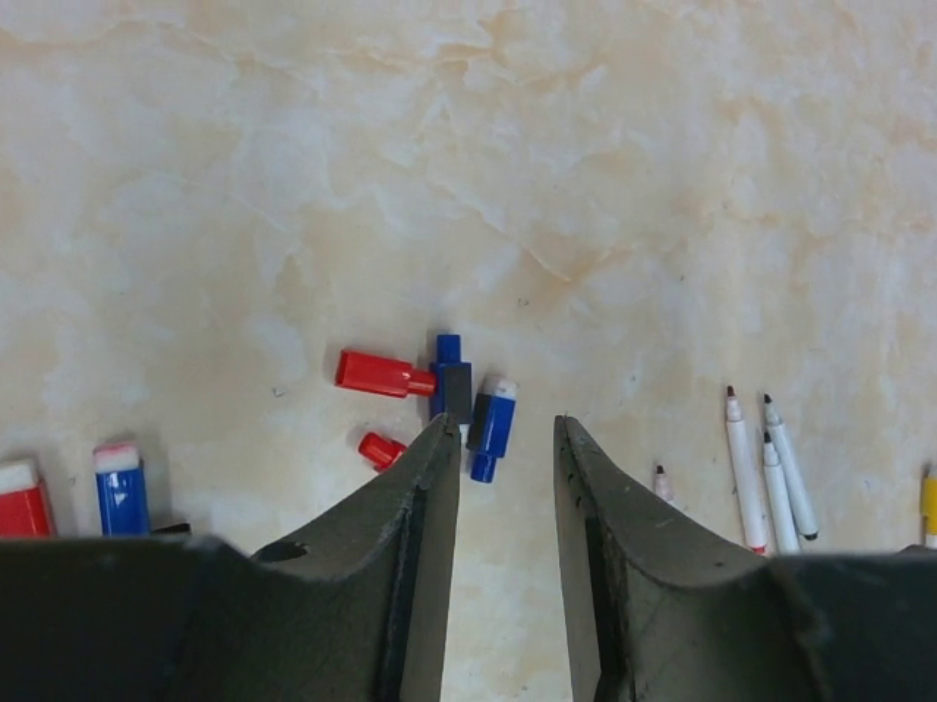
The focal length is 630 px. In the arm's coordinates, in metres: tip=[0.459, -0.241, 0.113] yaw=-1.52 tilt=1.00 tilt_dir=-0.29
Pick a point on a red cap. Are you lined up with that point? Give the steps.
Red cap: pixel (372, 373)
Where the gripper would land if lowered straight down: (386, 414)
Gap right in the picture ≈ -0.009 m
Gap up in the picture ≈ 0.014 m
Picture right, in the arm's axes = (cos(yaw), sin(yaw)) = (cos(-1.52), sin(-1.52)) = (0.051, -0.999)
Picture up, in the arm's axes = (-sin(yaw), cos(yaw)) = (0.999, 0.051)
Move = gap right × picture right + gap up × picture up = -0.009 × (0.051, -0.999) + 0.014 × (0.999, 0.051) = (0.014, 0.010) m
New position = tip + move = (0.459, -0.241) + (0.014, 0.010) = (0.473, -0.231) m
Distance to move = √(0.014² + 0.010²) = 0.017 m
Lined up (within 0.02 m)? 0.017 < 0.02, so yes
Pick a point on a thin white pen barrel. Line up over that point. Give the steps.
Thin white pen barrel: pixel (798, 497)
Where the gripper would land if lowered straight down: (386, 414)
Gap right in the picture ≈ 0.230 m
Gap up in the picture ≈ -0.049 m
Picture right, in the arm's axes = (cos(yaw), sin(yaw)) = (cos(-1.52), sin(-1.52)) = (0.051, -0.999)
Picture up, in the arm's axes = (-sin(yaw), cos(yaw)) = (0.999, 0.051)
Move = gap right × picture right + gap up × picture up = 0.230 × (0.051, -0.999) + (-0.049) × (0.999, 0.051) = (-0.037, -0.232) m
New position = tip + move = (0.459, -0.241) + (-0.037, -0.232) = (0.422, -0.473) m
Distance to move = √((-0.037)² + (-0.232)²) = 0.235 m
Lined up already (within 0.02 m)? 0.235 ≥ 0.02, so no
